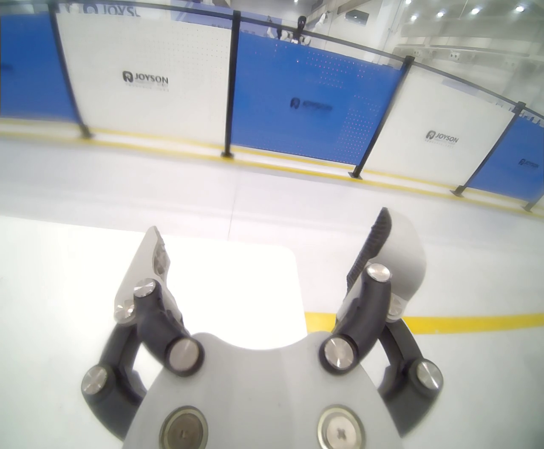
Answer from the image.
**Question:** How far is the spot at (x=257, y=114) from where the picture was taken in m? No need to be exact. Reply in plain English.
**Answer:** The depth is 1.9 m.

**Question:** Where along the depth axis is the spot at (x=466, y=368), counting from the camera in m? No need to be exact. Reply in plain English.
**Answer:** Around 0.9 m.

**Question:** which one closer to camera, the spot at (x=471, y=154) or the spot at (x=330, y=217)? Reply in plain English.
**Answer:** The spot at (x=330, y=217), by the look of it.

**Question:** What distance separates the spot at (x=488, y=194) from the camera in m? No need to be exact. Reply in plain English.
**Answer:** 2.5 m or so.

